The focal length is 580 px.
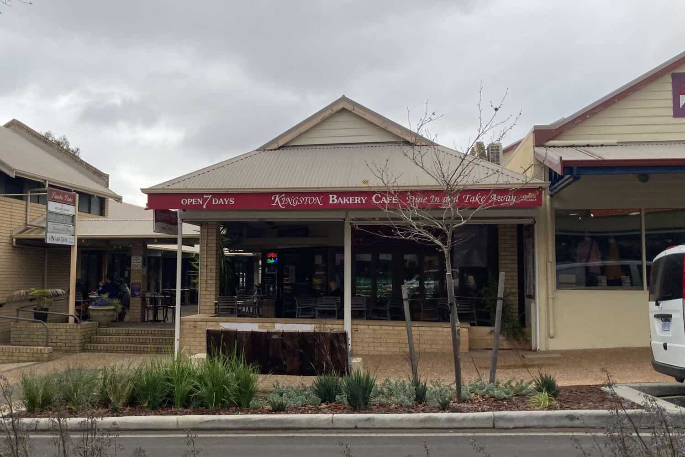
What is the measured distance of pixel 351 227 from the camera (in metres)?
13.2

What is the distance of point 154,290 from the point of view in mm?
24109

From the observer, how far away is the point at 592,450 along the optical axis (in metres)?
5.81

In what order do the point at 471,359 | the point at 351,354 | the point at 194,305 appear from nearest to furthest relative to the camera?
the point at 351,354 < the point at 471,359 < the point at 194,305

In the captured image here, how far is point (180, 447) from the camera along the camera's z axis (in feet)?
21.0

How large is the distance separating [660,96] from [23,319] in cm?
1471

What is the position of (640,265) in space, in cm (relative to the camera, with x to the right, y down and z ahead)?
(610, 76, 1187)

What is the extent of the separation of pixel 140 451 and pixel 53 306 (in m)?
15.4

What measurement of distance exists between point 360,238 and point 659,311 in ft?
28.0

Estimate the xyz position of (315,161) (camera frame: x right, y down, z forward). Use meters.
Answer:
(-0.63, -1.57, 13.53)

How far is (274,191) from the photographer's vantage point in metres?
11.2

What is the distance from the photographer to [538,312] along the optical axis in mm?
11836

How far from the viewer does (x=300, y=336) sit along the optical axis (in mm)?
8789

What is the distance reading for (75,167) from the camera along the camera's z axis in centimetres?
2131

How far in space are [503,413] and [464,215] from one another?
6004mm

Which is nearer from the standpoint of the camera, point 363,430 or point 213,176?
point 363,430

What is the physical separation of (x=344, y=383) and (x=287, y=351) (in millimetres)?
1420

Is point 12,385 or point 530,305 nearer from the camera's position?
point 12,385

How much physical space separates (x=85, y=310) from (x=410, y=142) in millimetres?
11369

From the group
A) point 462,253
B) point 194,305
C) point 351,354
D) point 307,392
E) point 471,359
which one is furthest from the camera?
point 194,305

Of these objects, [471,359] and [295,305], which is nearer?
[471,359]

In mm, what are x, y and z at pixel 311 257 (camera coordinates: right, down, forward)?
(-881, 830, 16359)

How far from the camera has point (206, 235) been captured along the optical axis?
45.6ft
